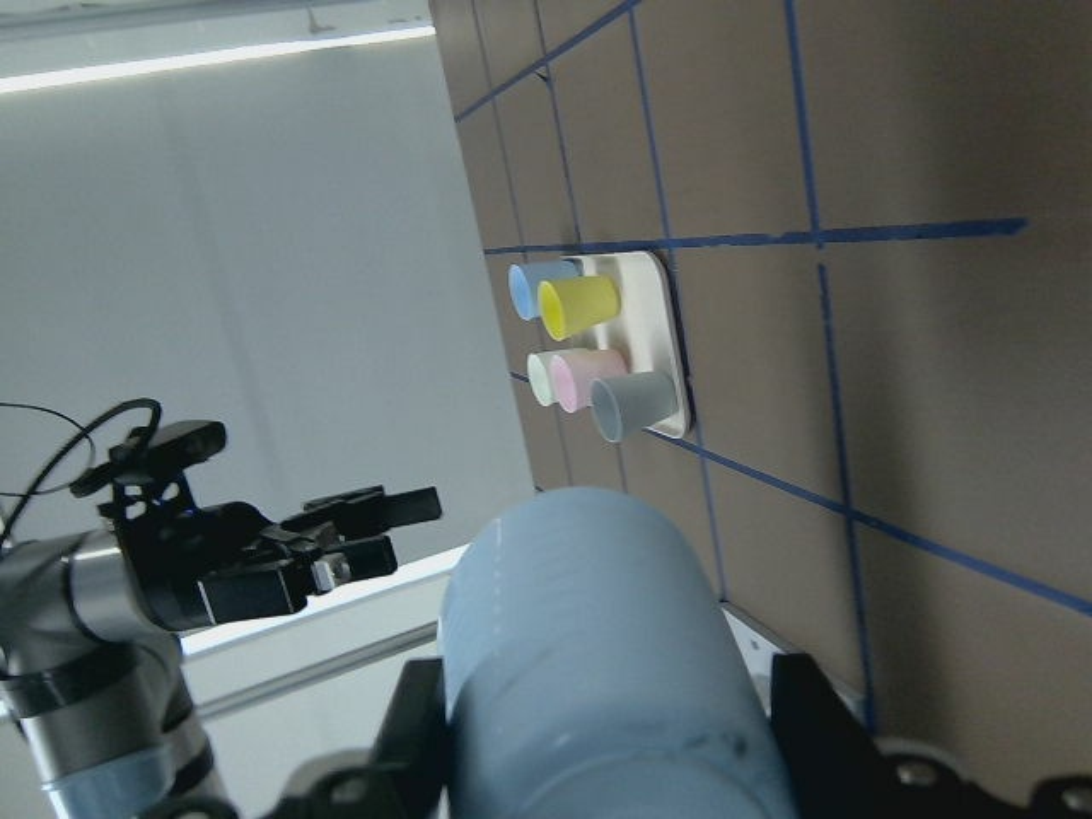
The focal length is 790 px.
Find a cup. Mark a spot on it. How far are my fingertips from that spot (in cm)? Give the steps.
Where the fingertips would meet: pixel (607, 695), depth ≈ 16.0 cm
Cup: pixel (632, 401), depth ≈ 89.6 cm
Forward = object depth − fingertip depth = 89.6 − 16.0 = 73.6 cm
Right of the fingertips ≈ 8.2 cm
Down from the fingertips ≈ -6.7 cm
Total distance = √(forward² + right² + down²) = √(73.6² + 8.2² + (-6.7)²) = 74.4 cm
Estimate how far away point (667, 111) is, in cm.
78.4
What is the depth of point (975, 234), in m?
0.496
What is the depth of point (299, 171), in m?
2.387
